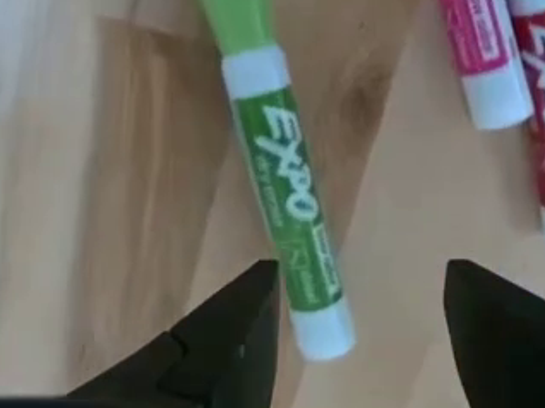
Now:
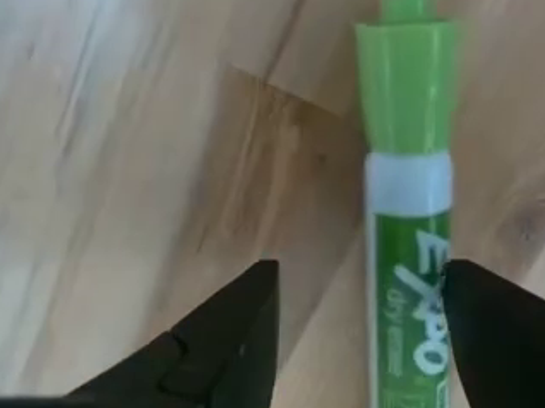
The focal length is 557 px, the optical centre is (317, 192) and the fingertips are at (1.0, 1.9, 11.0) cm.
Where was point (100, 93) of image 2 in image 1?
[6, 53]
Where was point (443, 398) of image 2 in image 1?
[321, 239]
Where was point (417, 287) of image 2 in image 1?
[274, 150]
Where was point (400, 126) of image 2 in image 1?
[236, 29]
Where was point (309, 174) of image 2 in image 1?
[181, 90]
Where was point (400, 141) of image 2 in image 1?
[239, 42]
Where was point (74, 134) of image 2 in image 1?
out of view
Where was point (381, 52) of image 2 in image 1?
out of view
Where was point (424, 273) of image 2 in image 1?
[277, 138]
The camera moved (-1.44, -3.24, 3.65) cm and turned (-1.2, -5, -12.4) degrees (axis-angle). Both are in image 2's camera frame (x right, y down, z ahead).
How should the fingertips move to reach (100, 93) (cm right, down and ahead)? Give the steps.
Match in image 1: (6, 53)
Lens distortion: small
With the camera's turn undone = (6, 53) rotated by (1.2, 5, 12.4) degrees = (101, -10)
Shift in y = -10 − 93 = -103 px
Pixels from centre = -10 − 192 = -202 px
Depth = (focal length × move down − pixels from centre × move ahead) ÷ shift = (557 × (-3.24) − (-202) × 3.65) ÷ (-103) = (-1804.68 − (-737.3)) ÷ (-103) = -1067.38 ÷ (-103) = 10.4 cm
Right of the camera = (x − centre x) × depth ÷ focal length = (100 − 317) × 10.4 ÷ 557 = -4.1 cm
Down from the camera = (y − centre y) × depth ÷ focal length = (93 − 192) × 10.4 ÷ 557 = -1.8 cm
From the fingertips = (right, down, depth) − fingertips = (-4.1, -1.8, 10.4) − (1.0, 1.9, 11.0) = (-5.1, -3.7, -0.6) cm
Would the fingertips close on that exact spot? no
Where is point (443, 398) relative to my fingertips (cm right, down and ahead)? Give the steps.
Match in image 1: (321, 239)
Lens distortion: small
With the camera's turn undone = (321, 239) rotated by (1.2, 5, 12.4) degrees = (360, 233)
Shift in y = 233 − 398 = -165 px
Pixels from centre = 233 − 192 = 41 px
Depth = (focal length × move down − pixels from centre × move ahead) ÷ shift = (557 × (-3.24) − 41 × 3.65) ÷ (-165) = (-1804.68 − 149.65) ÷ (-165) = -1954.33 ÷ (-165) = 11.8 cm
Right of the camera = (x − centre x) × depth ÷ focal length = (443 − 317) × 11.8 ÷ 557 = 2.7 cm
Down from the camera = (y − centre y) × depth ÷ focal length = (398 − 192) × 11.8 ÷ 557 = 4.4 cm
From the fingertips = (right, down, depth) − fingertips = (2.7, 4.4, 11.8) − (1.0, 1.9, 11.0) = (1.7, 2.5, 0.8) cm
Would the fingertips close on that exact spot? no
